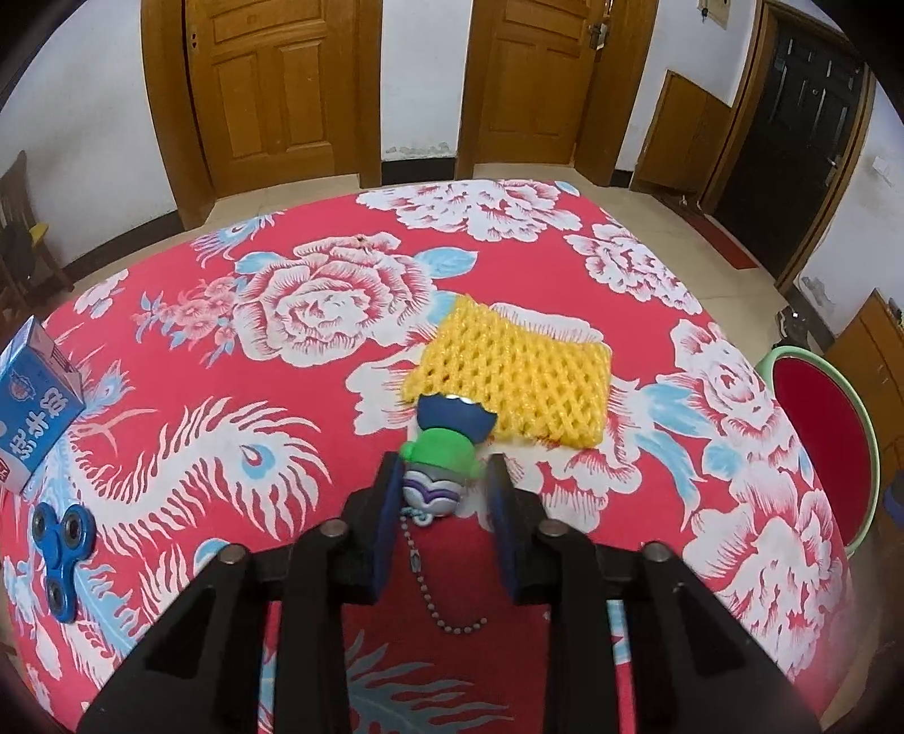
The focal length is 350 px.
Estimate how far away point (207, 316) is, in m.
0.169
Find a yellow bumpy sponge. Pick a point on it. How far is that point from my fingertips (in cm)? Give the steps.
Where the fingertips would meet: pixel (447, 464), depth ≈ 13.1 cm
Yellow bumpy sponge: pixel (544, 385), depth ≈ 13.9 cm
Forward = object depth − fingertip depth = 13.9 − 13.1 = 0.8 cm
Right of the fingertips ≈ 4.0 cm
Down from the fingertips ≈ -3.0 cm
Distance = √(forward² + right² + down²) = √(0.8² + 4.0² + (-3.0)²) = 5.1 cm
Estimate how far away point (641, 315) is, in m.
0.192
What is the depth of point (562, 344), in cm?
15.2
